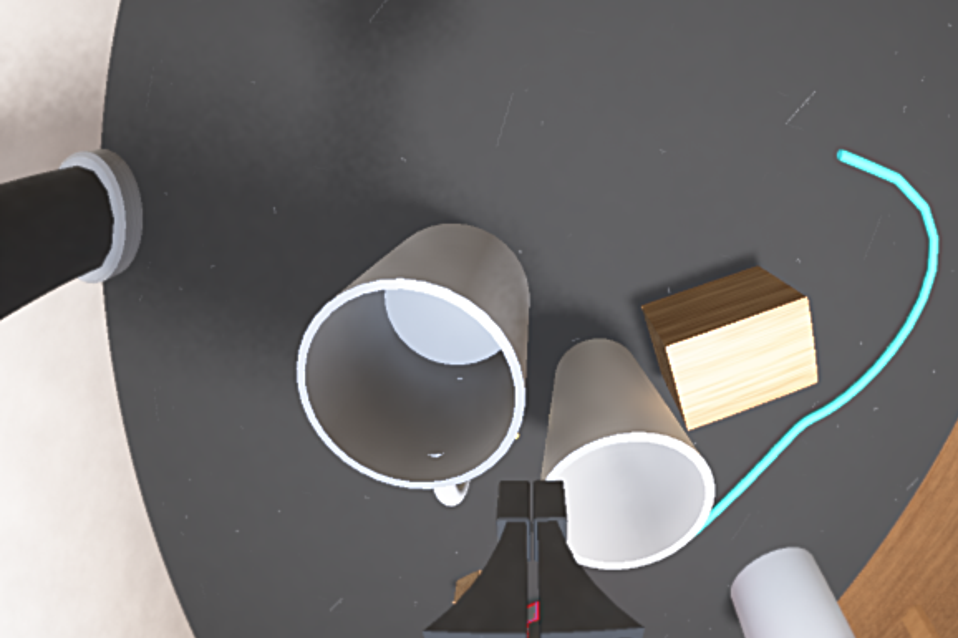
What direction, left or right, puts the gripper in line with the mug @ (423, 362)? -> left
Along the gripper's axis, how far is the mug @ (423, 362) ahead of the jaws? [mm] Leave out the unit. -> 124
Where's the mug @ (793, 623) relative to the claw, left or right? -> right
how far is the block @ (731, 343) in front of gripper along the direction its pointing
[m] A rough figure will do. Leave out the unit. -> 0.07
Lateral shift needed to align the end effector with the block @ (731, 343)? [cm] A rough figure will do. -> right: 9
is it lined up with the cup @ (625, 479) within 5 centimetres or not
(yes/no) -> no
